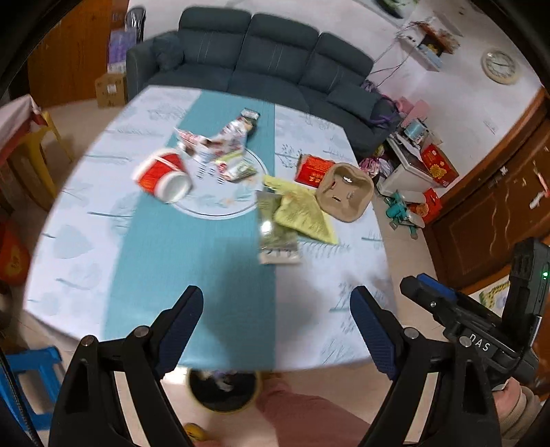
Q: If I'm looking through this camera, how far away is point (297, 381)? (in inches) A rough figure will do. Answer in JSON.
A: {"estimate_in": 31}
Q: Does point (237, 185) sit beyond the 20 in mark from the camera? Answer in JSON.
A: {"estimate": false}
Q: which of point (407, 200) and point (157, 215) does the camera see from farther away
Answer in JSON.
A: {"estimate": "point (407, 200)"}
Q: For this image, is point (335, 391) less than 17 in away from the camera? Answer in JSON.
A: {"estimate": false}
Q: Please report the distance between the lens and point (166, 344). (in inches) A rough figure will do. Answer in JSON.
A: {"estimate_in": 3}
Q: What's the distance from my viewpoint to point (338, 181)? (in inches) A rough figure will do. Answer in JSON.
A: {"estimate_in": 16}
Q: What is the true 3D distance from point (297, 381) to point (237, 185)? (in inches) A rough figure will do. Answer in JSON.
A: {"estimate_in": 35}
